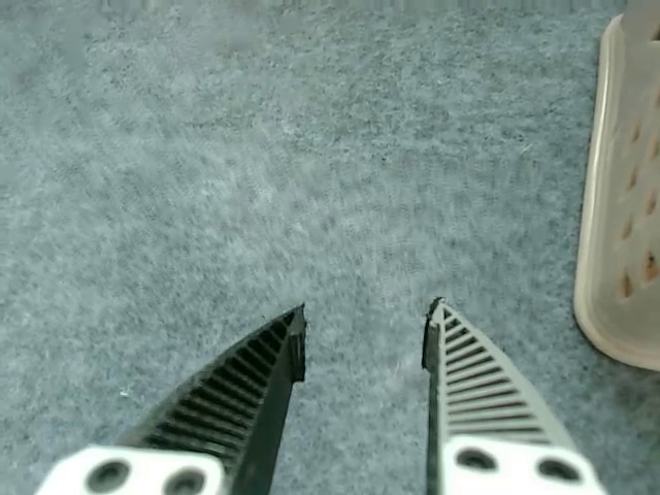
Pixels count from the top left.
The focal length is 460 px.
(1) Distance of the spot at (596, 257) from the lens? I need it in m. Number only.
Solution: 0.153
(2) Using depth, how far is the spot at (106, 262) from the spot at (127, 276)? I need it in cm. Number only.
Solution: 1.3
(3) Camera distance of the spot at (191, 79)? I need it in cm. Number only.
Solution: 22.5
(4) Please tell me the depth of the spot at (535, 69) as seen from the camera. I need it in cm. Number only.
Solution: 18.9
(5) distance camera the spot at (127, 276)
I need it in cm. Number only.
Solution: 19.2
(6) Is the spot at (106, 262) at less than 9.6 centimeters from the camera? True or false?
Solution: false
